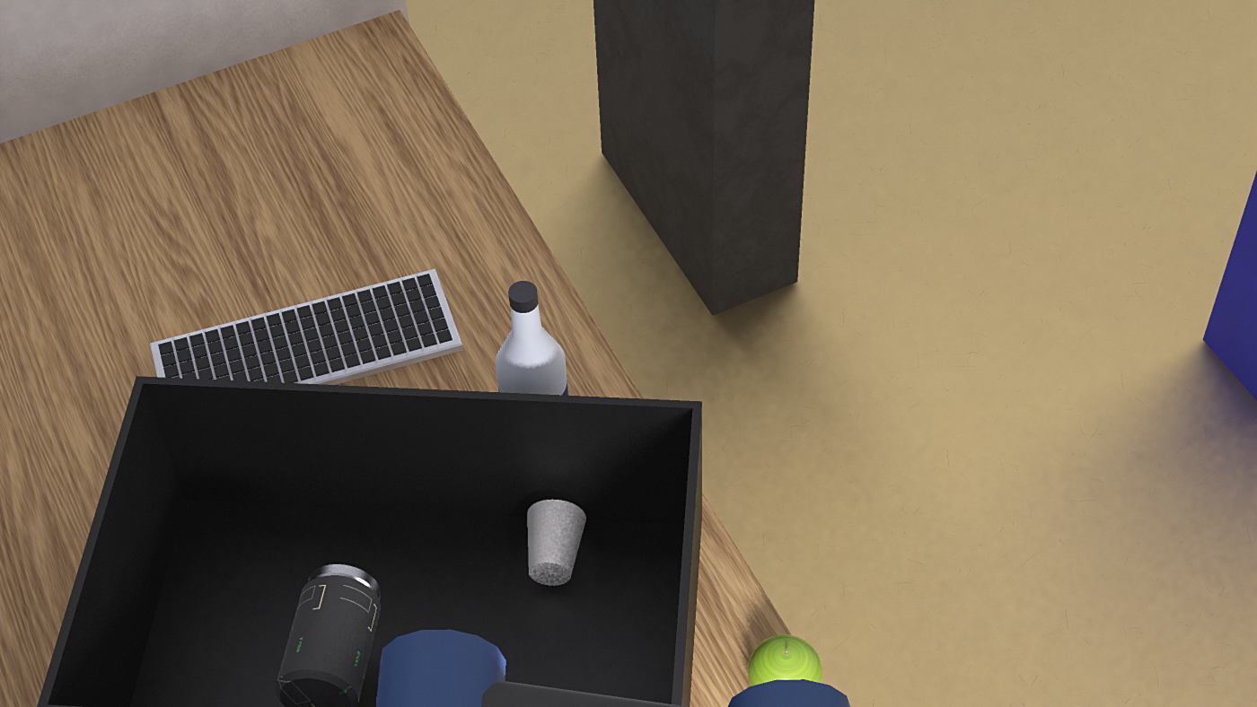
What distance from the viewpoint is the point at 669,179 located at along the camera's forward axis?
3314 millimetres

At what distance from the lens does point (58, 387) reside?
2.330 m

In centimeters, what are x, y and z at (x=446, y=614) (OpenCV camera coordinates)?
(-19.8, 28.4, 211.2)

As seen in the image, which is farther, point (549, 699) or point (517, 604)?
point (517, 604)

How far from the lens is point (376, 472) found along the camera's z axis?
7.032 ft

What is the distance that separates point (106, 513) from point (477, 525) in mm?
426

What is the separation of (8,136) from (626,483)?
1.045m

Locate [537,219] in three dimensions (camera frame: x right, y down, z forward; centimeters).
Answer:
(-16.6, -24.4, 353.0)

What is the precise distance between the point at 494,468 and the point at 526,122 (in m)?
1.668

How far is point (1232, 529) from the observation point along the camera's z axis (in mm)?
3068

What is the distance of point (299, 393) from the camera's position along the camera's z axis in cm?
204.0

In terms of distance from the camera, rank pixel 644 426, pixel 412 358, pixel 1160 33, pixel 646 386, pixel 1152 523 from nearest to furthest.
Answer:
pixel 644 426
pixel 412 358
pixel 1152 523
pixel 646 386
pixel 1160 33

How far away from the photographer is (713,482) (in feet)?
10.346

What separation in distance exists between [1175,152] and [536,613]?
1964 millimetres

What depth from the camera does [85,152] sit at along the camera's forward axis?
2579 millimetres

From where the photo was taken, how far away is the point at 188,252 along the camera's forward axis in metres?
2.461

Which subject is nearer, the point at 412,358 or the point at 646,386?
the point at 412,358
